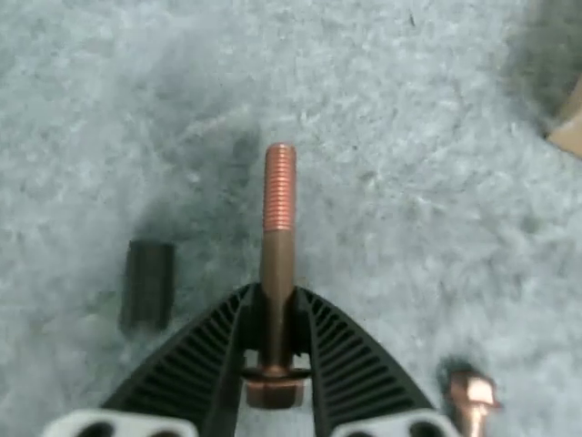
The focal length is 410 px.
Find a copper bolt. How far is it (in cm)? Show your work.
Pixel: (277, 214)
Edge pixels: (277, 143), (277, 408)
Apparent size = 408 - 143 = 265 px
Actual size ~ 8.3 cm
Distance = focal length * actual size / apparent size = 410 * 8.3 / 265 = 12.8 cm
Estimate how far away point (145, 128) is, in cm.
19.4
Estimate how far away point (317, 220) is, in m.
0.172
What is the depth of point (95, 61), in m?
0.209
